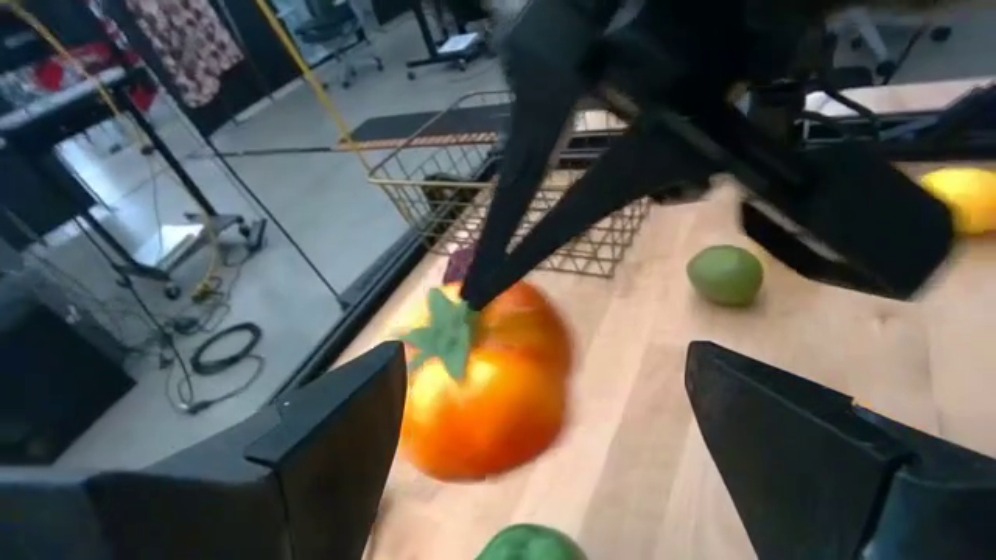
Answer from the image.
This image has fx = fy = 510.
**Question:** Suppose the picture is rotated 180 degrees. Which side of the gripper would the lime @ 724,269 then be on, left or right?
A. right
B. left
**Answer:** B

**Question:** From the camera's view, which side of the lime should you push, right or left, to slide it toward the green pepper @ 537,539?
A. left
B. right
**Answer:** B

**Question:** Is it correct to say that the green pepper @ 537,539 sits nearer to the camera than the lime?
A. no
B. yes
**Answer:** B

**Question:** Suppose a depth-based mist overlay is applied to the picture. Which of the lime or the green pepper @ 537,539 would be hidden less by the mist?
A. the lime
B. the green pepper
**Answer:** B

